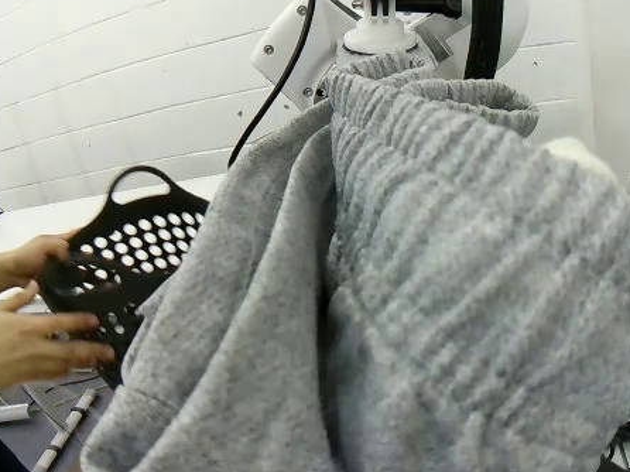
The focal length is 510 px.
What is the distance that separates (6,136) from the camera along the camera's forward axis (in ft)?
6.52

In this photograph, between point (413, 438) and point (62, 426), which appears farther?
point (62, 426)

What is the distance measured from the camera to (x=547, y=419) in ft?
0.23

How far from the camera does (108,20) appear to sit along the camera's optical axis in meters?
1.69

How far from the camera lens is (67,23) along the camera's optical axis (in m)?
1.71

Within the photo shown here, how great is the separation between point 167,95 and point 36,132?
0.69 metres

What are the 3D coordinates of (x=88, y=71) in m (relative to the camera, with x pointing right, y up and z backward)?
(-0.890, 0.631, -1.789)

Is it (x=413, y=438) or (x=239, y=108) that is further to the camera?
(x=239, y=108)

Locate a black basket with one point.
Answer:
[123, 269]

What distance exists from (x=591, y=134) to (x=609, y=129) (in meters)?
0.07

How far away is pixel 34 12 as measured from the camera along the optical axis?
5.586ft

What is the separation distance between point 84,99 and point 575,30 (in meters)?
1.84

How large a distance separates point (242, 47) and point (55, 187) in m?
1.06

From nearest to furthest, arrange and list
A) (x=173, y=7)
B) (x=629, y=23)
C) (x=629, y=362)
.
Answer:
(x=629, y=362), (x=629, y=23), (x=173, y=7)

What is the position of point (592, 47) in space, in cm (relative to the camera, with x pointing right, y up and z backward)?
(92.5, 62.0, -144.5)

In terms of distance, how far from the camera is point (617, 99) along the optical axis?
149.8cm

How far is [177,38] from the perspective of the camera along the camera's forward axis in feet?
5.55

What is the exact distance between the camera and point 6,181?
2104 millimetres
